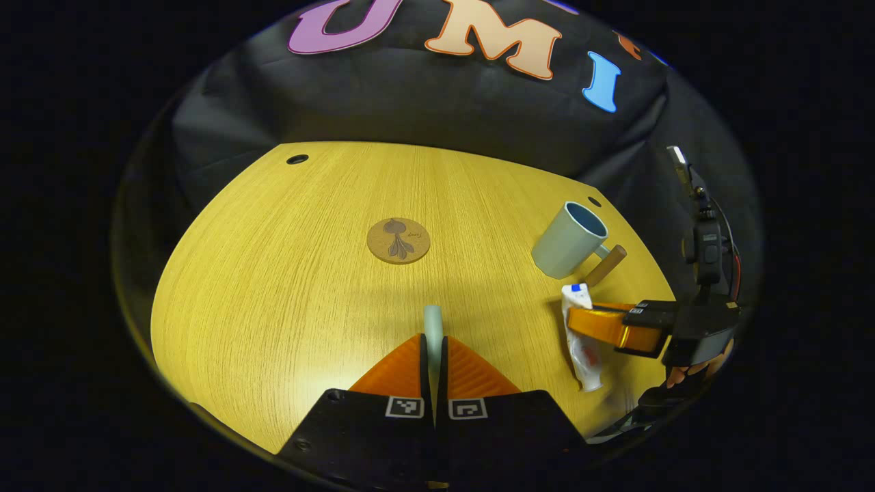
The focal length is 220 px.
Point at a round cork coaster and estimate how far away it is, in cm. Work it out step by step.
Position in the image: (399, 241)
Edges: (367, 240), (429, 240)
Span in pixels = 429 − 367 = 62 px
Real span ≈ 7.8 cm
Distance from the camera = focal length × real span ÷ span in pixels = 220 × 7.8 ÷ 62 = 27.7 cm
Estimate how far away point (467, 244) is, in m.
0.29
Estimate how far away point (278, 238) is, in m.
0.24
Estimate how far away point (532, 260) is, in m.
0.29
